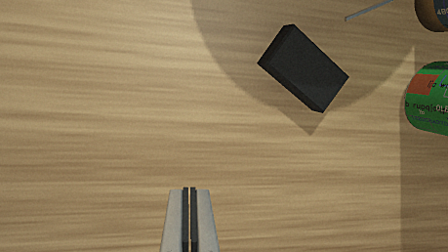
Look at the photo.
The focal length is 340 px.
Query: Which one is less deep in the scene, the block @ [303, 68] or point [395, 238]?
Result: The block @ [303, 68]
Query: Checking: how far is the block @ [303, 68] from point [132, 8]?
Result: Around 112 mm
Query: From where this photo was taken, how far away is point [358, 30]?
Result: Around 249 mm
